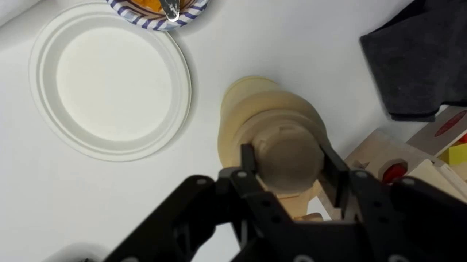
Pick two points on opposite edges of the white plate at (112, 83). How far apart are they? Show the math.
Real size ≈ 22.4 cm
Edges: (32, 49), (184, 122)
Size in pixels = √((184 − 32)² + (122 − 49)²) = 169 px
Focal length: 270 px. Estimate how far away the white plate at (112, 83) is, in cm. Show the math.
Distance from the camera = focal length × real size ÷ size in pixels = 270 × 22.4 ÷ 169 = 35.8 cm
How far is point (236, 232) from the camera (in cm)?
12.0
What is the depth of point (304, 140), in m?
0.152
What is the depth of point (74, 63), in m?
0.379
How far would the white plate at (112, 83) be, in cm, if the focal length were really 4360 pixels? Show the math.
Distance from the camera = focal length × real size ÷ size in pixels = 4360 × 22.4 ÷ 169 = 577.9 cm
